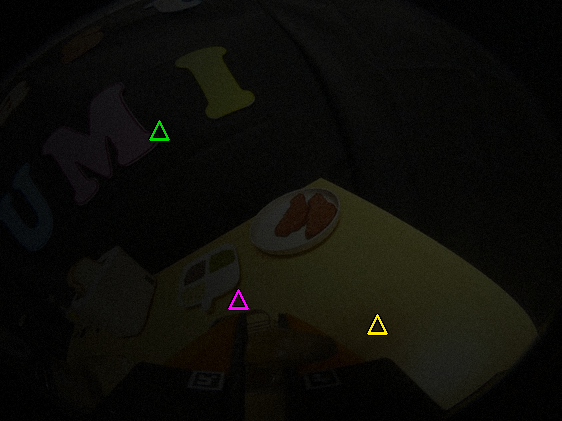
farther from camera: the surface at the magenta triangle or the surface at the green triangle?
the surface at the green triangle
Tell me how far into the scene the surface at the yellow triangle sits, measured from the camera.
approximately 202 mm
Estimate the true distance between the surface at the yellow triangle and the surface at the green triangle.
approximately 703 mm
